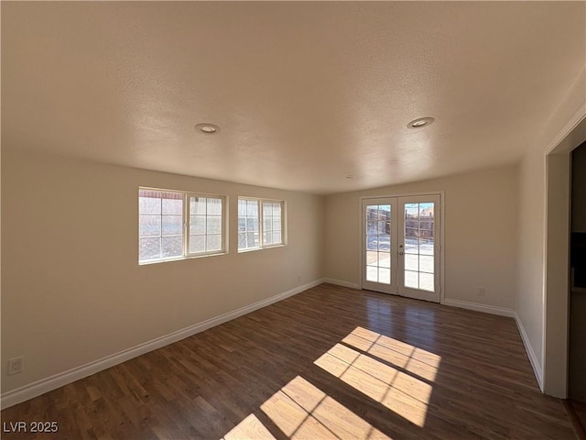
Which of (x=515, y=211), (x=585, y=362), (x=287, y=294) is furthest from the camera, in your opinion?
(x=287, y=294)

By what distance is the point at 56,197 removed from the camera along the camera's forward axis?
7.51 ft

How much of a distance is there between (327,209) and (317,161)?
3.17 m

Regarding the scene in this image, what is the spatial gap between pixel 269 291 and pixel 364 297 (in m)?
1.87

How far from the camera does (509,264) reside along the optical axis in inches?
150

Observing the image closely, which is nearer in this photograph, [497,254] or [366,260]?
[497,254]

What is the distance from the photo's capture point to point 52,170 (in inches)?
89.2

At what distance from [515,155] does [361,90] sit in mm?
3027

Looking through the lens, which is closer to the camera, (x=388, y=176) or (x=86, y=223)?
(x=86, y=223)

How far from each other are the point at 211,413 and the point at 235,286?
6.70 feet

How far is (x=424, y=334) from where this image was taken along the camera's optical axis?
10.8ft

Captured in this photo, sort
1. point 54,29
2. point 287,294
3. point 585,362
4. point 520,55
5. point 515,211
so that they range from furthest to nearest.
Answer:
1. point 287,294
2. point 515,211
3. point 585,362
4. point 520,55
5. point 54,29

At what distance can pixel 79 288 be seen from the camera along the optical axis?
2430mm

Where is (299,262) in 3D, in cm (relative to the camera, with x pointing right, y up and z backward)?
(15, -91, -529)

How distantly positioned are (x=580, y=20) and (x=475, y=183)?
3.69 metres

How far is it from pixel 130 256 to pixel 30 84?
1.99 m

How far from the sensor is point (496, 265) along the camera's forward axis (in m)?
3.91

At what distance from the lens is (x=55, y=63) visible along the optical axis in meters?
1.05

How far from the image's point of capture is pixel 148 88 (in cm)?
126

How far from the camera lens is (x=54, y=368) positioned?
2277 mm

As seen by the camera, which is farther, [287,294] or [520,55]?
[287,294]

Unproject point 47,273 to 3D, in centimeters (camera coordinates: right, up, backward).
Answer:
(-223, -49, -225)

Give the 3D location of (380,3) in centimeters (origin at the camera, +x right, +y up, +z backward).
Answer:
(29, 73, -83)
